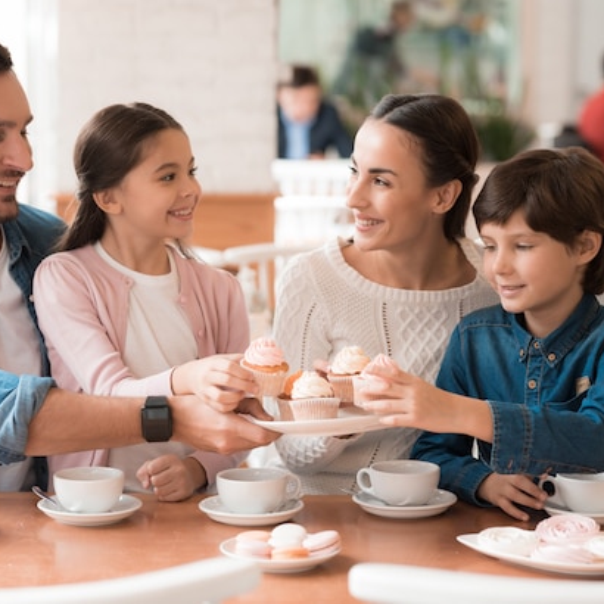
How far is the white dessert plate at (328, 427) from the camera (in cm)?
314.3
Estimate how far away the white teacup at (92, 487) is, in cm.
316.1
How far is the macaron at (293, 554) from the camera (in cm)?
294.2
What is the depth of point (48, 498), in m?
3.25
